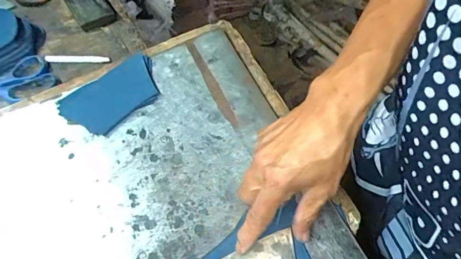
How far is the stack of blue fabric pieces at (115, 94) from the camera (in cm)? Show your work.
Opposite edges: (61, 116), (151, 60)
Real size parallel to the image plane ≈ 12.8 cm
Apparent size = sqrt((151 - 61)^2 + (116 - 60)^2) = 106 px
Focal length ≈ 380 px
Distance from the camera = focal length * real size / apparent size = 380 * 12.8 / 106 = 45.9 cm
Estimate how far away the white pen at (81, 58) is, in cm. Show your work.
Opposite edges: (44, 59), (110, 59)
Real size parallel to the image plane ≈ 9.1 cm
Apparent size = 110 - 44 = 66 px
Distance from the camera = focal length * real size / apparent size = 380 * 9.1 / 66 = 52.4 cm
